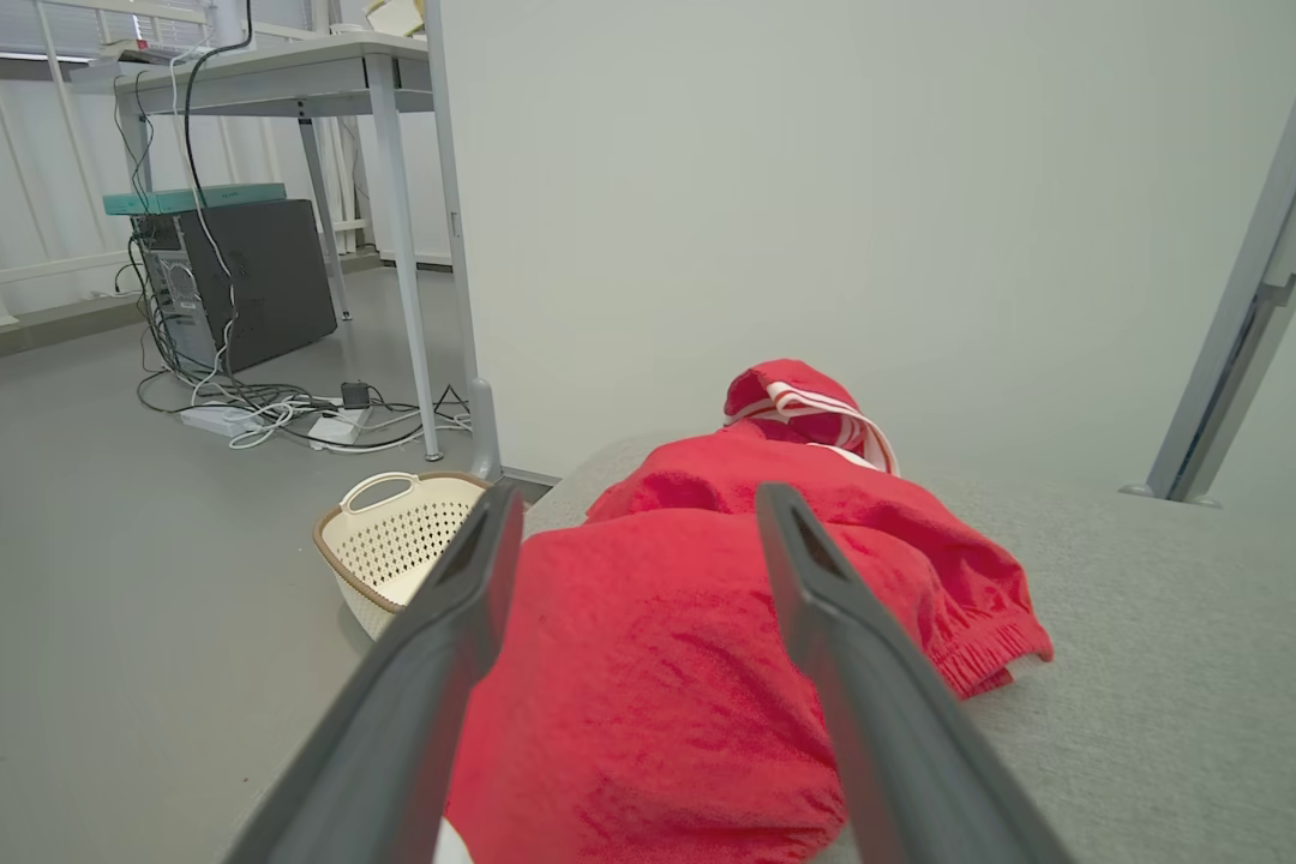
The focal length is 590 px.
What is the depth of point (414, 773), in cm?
6.2
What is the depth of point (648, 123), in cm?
74.0
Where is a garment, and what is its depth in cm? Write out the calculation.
Location: (700, 636)
Endpoints: (586, 518), (841, 826)
Apparent span = √((841 − 586)² + (826 − 518)²) = 400 px
Physical span ≈ 12.6 cm
Distance = focal length × physical span / apparent span = 590 × 12.6 / 400 = 18.6 cm
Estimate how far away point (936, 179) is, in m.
0.655
